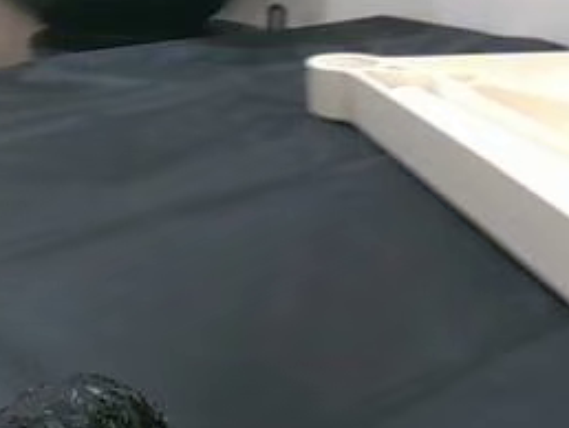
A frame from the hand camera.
Question: Camera distance of the spot at (400, 404)? A rough figure will do. Answer in a sentence.
Answer: The distance from the camera to the spot at (400, 404) comes out to 0.29 m.

Question: Does the camera see the spot at (186, 12) at a greater distance than the spot at (301, 369)?
Answer: yep

Question: How far from the camera would you say the spot at (347, 387) is? A rough figure will do. Answer in a sentence.
Answer: Relative to the camera, the spot at (347, 387) sits at a depth of 0.30 m.

Question: How far back from the lens is the spot at (455, 420)? A rough figure will do. Answer in a sentence.
Answer: From the viewpoint of this photo, the spot at (455, 420) is 0.28 m away.

Question: From where this photo was taken, how far away is the spot at (548, 376)? A rough figure will do. Answer in a sentence.
Answer: Measured from the camera, the spot at (548, 376) is 0.31 m away.

Question: Distance of the spot at (36, 20) from the lens? A rough figure will do. Answer in a sentence.
Answer: Along the camera's viewing axis, the spot at (36, 20) is 1.02 m out.

